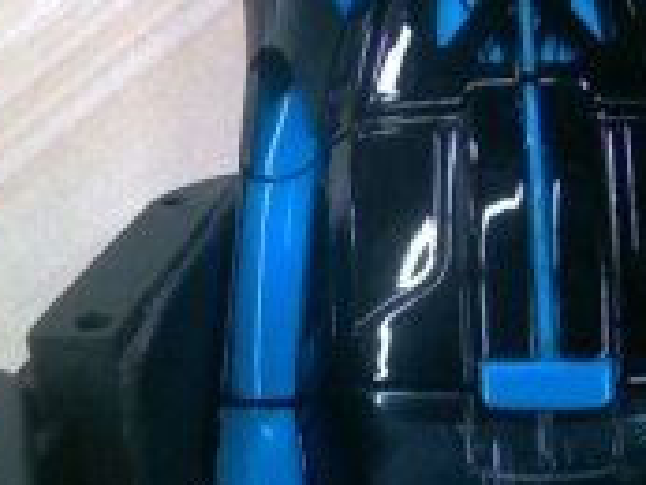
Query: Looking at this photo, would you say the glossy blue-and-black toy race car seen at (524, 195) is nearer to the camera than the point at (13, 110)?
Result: yes
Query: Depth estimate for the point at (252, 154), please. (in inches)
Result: around 3.4 inches
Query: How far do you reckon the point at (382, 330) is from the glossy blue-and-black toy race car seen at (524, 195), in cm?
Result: around 1.9 centimetres
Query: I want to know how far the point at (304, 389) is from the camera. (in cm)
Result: around 8.0 centimetres
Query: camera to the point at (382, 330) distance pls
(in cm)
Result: around 7.9 centimetres
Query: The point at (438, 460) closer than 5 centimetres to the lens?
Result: no
